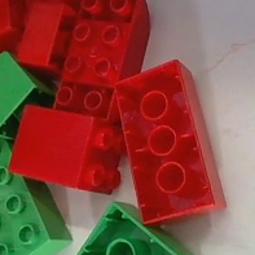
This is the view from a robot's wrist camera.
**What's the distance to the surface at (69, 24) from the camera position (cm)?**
24.4

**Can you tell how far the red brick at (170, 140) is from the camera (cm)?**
21.4

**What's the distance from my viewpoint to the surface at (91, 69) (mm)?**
238

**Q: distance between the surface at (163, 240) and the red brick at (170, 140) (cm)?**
4.1

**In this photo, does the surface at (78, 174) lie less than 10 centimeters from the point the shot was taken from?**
no

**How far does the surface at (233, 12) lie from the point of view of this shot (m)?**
0.233

